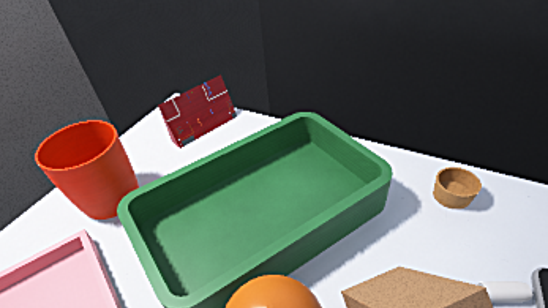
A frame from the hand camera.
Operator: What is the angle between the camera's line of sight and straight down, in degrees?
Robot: 49°
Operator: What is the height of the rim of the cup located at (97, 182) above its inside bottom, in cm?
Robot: 6.7 centimetres
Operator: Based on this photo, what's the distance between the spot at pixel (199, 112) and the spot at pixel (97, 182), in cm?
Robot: 15.2 centimetres
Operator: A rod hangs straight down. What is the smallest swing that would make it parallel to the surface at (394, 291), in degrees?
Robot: 41°
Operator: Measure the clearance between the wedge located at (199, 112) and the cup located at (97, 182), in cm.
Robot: 6.3 centimetres
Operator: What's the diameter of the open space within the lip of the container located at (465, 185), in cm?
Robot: 3.3 centimetres
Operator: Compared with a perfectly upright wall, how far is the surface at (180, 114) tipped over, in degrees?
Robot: 22°
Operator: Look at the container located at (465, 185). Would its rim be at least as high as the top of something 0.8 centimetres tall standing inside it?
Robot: yes
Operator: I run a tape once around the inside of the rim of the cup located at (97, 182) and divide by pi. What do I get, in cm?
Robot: 6.5 centimetres
